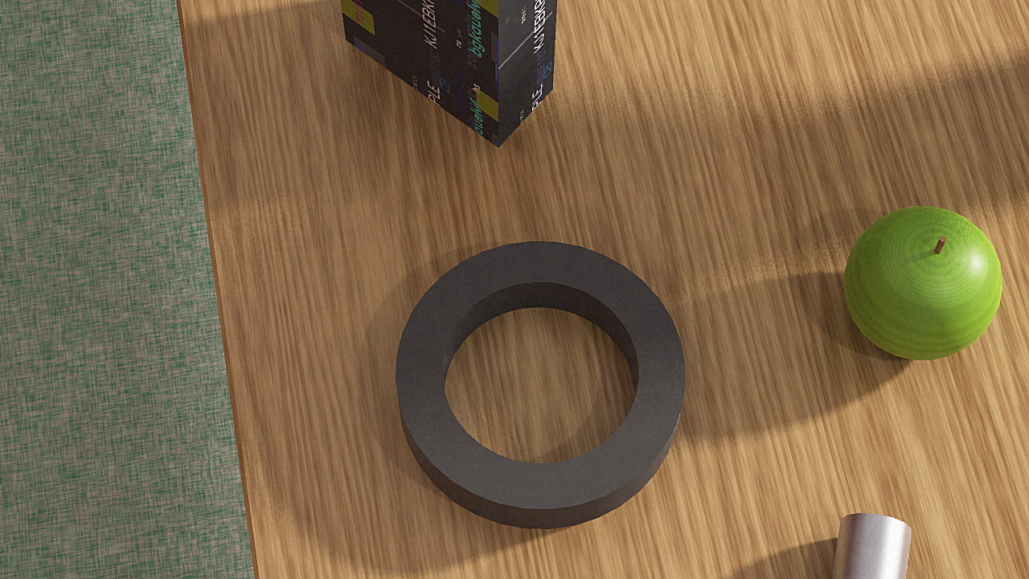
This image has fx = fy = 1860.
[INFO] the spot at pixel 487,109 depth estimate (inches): 30.2
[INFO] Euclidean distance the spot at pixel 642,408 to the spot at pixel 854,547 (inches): 3.7
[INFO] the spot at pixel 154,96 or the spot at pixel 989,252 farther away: spot at pixel 154,96
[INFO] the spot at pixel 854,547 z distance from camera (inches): 27.2
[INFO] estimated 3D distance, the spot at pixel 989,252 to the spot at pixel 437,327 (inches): 8.4
